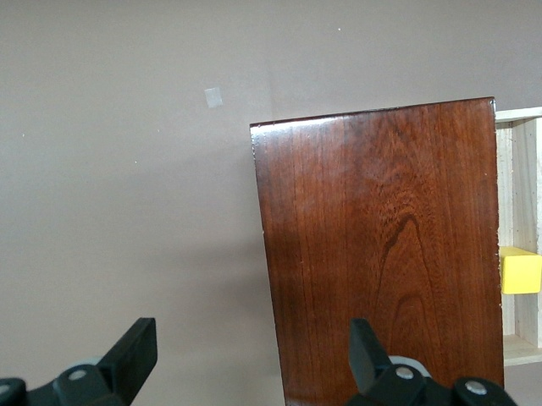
Input: i need the depth for the point at <42, 370>
I need it in centimetres.
Output: In this image, the depth of the point at <42, 370> is roughly 57.8 centimeters.
Input: Is the point at <302, 19> nearer the camera than the block seen at <519, 271>, or is it the reverse?
Output: When the point at <302, 19> and the block seen at <519, 271> are compared by distance to the camera, the closer is the block seen at <519, 271>.
Input: I want to know how far the point at <389, 139> is from the camera. I need it in centimetres.
Output: As far as I can tell, the point at <389, 139> is 33.7 centimeters from the camera.
